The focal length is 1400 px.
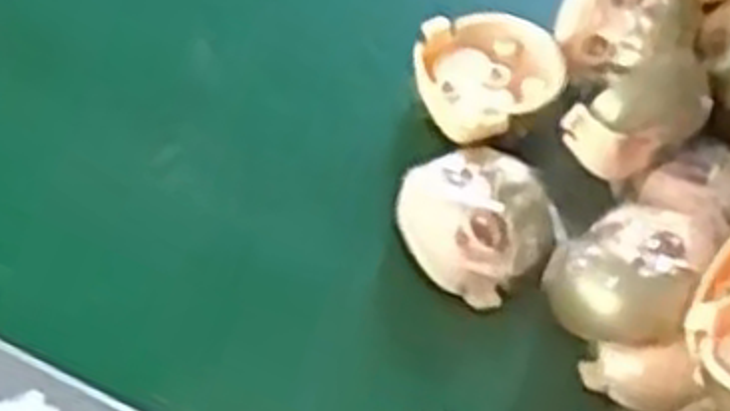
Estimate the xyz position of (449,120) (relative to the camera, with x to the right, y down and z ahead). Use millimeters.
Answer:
(28, -27, 451)

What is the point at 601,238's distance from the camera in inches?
15.95

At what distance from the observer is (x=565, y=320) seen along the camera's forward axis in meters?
0.408

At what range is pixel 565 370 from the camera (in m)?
0.413

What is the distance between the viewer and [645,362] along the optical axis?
15.41 inches

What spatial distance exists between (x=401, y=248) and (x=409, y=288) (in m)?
0.014

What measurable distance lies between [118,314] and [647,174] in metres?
0.168

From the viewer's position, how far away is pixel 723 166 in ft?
1.413

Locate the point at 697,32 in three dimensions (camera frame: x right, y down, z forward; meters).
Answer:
(0.111, -0.058, 0.459)

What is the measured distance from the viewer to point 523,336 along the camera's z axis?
16.50 inches

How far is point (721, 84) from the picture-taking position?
44.9cm

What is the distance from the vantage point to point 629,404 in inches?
15.59

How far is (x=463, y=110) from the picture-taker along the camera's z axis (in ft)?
1.487

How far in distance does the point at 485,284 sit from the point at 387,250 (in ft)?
0.113

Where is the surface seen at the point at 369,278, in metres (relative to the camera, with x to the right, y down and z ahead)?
(0.002, 0.022, 0.434)
